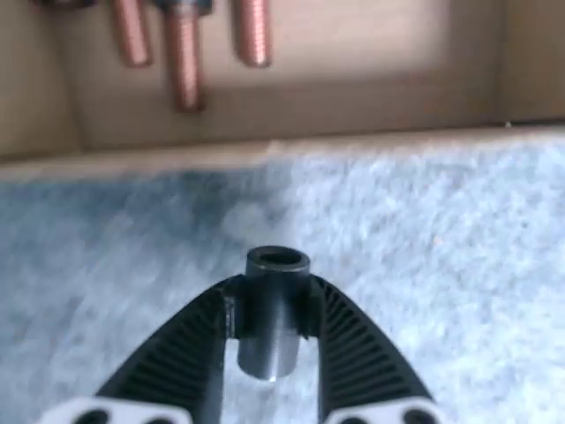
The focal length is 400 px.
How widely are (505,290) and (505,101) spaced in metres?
0.069

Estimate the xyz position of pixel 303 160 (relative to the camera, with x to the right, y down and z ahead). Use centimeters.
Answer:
(0.3, -1.9, 14.3)

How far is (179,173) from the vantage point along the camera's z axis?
14.5 centimetres

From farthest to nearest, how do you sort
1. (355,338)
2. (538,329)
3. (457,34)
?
(538,329) → (457,34) → (355,338)

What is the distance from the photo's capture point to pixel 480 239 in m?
0.147

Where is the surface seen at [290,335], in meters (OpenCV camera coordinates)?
(-0.001, 0.036, 0.116)

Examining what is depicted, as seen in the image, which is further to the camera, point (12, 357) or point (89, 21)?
point (12, 357)

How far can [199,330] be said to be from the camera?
3.89 inches

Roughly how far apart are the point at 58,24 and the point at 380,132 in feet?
0.379

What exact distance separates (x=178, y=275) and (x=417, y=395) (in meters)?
0.101

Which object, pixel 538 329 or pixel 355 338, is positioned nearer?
pixel 355 338

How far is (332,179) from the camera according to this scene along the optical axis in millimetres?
144

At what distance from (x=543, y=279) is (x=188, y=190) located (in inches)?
5.37

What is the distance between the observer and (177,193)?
0.147 meters

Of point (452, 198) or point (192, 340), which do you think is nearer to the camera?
point (192, 340)

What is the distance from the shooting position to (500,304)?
0.152m

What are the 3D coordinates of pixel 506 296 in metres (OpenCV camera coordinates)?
(0.080, 0.032, 0.151)

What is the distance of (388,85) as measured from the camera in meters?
0.134

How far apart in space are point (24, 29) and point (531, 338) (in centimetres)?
21.3

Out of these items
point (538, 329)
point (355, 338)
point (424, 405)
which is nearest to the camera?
point (424, 405)

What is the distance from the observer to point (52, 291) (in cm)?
15.5

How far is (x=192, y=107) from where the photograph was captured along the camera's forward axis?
13.8cm

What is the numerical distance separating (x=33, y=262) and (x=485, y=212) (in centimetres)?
17.0
